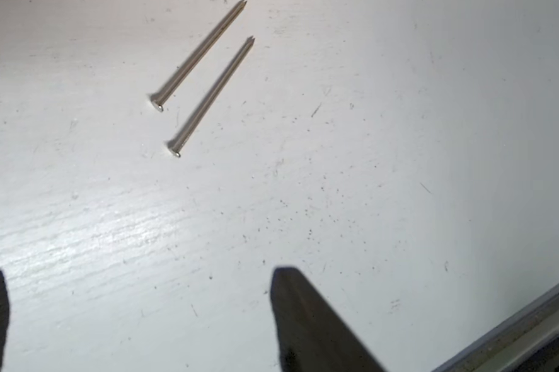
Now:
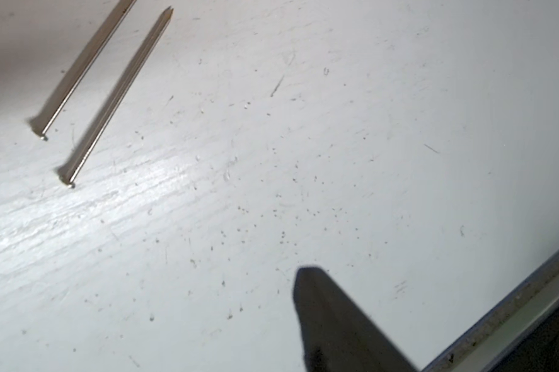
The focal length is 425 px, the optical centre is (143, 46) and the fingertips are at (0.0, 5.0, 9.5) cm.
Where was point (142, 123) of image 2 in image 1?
[223, 117]
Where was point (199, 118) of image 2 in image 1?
[261, 122]
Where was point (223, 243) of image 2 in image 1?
[267, 228]
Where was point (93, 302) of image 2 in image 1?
[173, 251]
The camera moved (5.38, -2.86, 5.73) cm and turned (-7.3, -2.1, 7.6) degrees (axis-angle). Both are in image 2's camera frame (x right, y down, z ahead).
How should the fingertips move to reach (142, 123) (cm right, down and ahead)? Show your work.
In image 1: (223, 117)
Lens distortion: small
Corrected for the turn = (223, 117) rotated by (7.3, 2.1, -7.6) degrees = (243, 51)
Disparity in x = 243 − 142 = 101 px
Pixels from centre = 243 − 143 = 100 px
Depth = (focal length × move right − pixels from centre × move ahead) ÷ disparity = (425 × 5.38 − 100 × 5.73) ÷ 101 = (2286.5 − 573) ÷ 101 = 1713.5 ÷ 101 = 17.0 cm
Right of the camera ≈ -0.1 cm
Down from the camera ≈ 2.9 cm
Offset = (right, down, depth) − fingertips = (-0.1, 2.9, 17.0) − (0.0, 5.0, 9.5) = (-0.1, -2.1, 7.5) cm
If I closed now, would that point be between the fingertips? no
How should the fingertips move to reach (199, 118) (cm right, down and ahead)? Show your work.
In image 1: (261, 122)
Lens distortion: small
Corrected for the turn = (261, 122) rotated by (7.3, 2.1, -7.6) degrees = (282, 51)
Disparity in x = 282 − 199 = 83 px
Pixels from centre = 282 − 143 = 139 px
Depth = (focal length × move right − pixels from centre × move ahead) ÷ disparity = (425 × 5.38 − 139 × 5.73) ÷ 83 = (2286.5 − 796.47) ÷ 83 = 1490.03 ÷ 83 = 18.0 cm
Right of the camera ≈ 2.4 cm
Down from the camera ≈ 2.9 cm
Offset = (right, down, depth) − fingertips = (2.4, 2.9, 18.0) − (0.0, 5.0, 9.5) = (2.4, -2.1, 8.5) cm
If I closed now, would that point be between the fingertips? no
